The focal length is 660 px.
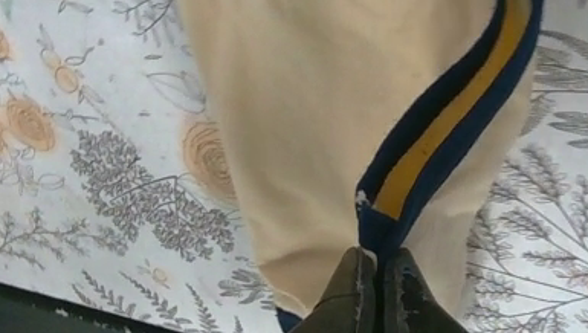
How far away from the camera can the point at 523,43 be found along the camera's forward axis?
0.162 meters

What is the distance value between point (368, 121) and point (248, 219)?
0.073 m

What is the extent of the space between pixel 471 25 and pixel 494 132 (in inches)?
1.25

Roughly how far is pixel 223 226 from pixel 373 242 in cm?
15.2

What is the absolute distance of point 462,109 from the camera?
15.6 centimetres

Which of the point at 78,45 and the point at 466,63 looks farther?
the point at 78,45

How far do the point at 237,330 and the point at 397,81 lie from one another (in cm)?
17.5

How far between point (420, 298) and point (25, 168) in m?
0.274

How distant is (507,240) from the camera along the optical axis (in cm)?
21.5

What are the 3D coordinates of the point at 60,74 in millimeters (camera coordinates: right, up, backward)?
(-94, 38, -285)

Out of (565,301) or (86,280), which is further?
(86,280)

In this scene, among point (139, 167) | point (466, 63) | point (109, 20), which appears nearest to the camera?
point (466, 63)

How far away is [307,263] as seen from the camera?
253 mm

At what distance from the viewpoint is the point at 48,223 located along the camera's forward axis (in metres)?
0.353

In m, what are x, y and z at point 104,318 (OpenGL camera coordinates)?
(-0.102, -0.084, -0.378)

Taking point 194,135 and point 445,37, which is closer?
point 445,37

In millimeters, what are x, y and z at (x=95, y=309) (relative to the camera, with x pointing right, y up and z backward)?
(-107, -78, -378)

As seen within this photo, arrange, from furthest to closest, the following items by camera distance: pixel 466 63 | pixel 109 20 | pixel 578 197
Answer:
1. pixel 109 20
2. pixel 578 197
3. pixel 466 63

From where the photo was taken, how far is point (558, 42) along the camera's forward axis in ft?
0.566

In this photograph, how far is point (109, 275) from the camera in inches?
13.85

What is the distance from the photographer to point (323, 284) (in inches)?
10.06

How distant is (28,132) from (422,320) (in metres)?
0.266

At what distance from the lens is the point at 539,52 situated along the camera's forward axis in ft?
0.580
